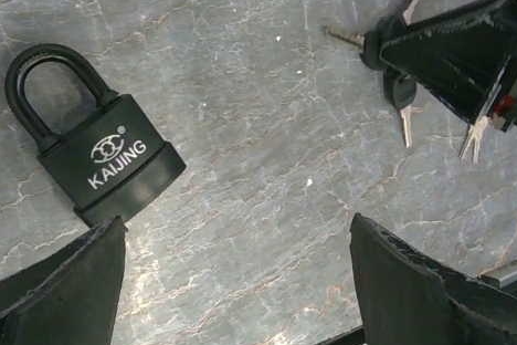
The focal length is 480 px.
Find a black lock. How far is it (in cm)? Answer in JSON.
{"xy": [112, 163], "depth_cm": 22.4}
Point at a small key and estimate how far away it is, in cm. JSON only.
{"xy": [473, 140], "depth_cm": 41.3}
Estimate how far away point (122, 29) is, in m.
0.242
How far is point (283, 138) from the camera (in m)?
0.307
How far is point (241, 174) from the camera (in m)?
0.294
